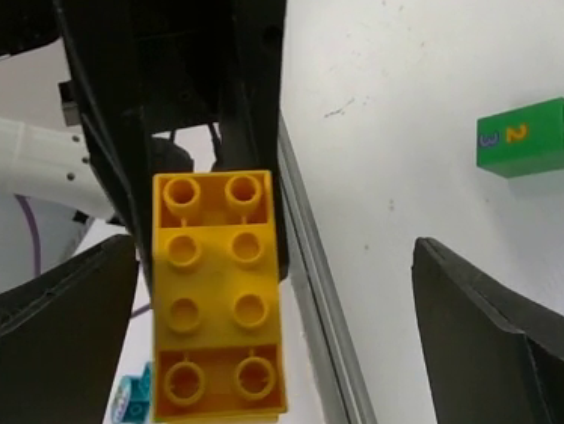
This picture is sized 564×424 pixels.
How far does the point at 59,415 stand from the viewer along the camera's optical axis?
4.13 inches

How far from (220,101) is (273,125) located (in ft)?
0.14

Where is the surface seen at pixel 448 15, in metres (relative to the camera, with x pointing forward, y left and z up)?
(0.447, -0.129, 0.152)

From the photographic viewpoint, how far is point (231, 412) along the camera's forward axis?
13.8 centimetres

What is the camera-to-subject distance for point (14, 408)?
88 millimetres

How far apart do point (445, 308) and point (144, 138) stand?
0.11 m

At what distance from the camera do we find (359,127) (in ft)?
1.67

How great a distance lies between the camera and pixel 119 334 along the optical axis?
13.8 centimetres

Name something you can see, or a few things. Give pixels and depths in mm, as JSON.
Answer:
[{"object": "yellow lego", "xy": [217, 298], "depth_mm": 146}]

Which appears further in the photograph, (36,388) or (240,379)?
(240,379)

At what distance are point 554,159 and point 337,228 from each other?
213mm

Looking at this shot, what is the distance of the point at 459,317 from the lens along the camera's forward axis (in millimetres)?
106

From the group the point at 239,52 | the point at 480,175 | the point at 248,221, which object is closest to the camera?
the point at 248,221

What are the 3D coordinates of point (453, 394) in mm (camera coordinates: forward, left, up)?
(111, -32, -34)

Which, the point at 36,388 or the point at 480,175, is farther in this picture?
the point at 480,175

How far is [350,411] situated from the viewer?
0.45m

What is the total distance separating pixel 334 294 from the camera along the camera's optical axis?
0.49 m

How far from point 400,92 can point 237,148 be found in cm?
29.5
